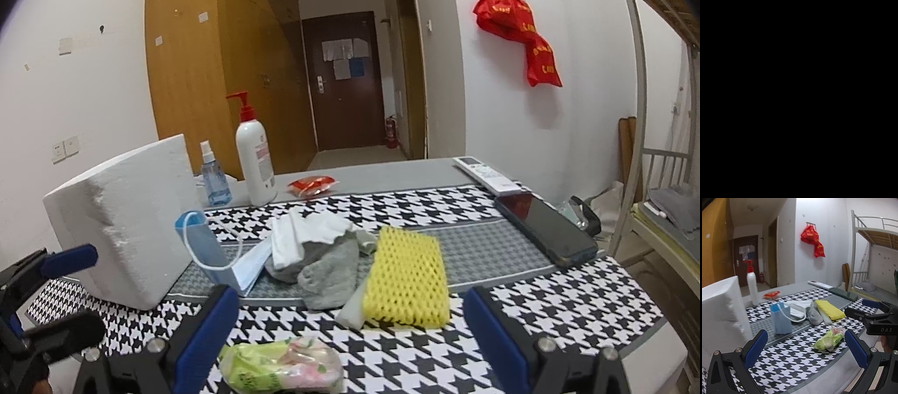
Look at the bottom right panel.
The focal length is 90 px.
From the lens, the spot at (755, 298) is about 14 in away.
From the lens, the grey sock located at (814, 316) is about 10 in away.
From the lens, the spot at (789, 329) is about 9 in away.
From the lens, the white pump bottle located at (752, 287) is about 14 in away.
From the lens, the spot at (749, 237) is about 107 in away.
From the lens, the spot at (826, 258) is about 68 in away.
